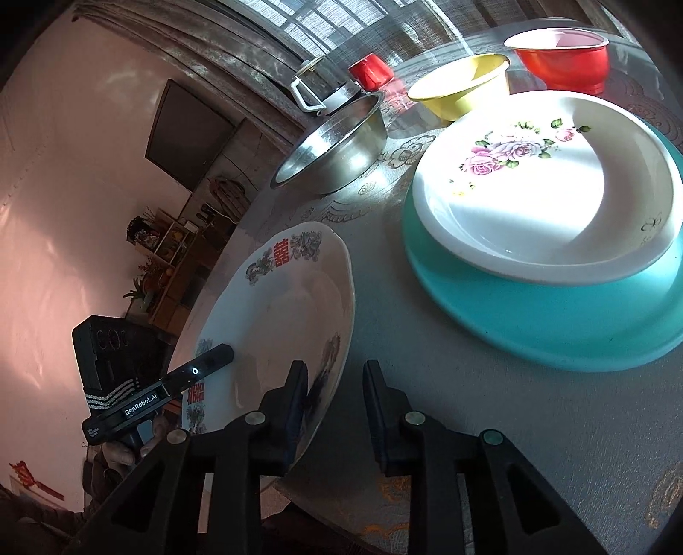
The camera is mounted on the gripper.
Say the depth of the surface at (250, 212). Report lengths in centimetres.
~55.9 centimetres
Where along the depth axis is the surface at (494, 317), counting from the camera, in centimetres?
~8.9 centimetres
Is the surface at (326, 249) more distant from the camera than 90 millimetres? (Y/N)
Y
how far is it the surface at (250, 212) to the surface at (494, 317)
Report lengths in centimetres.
~57.4 centimetres
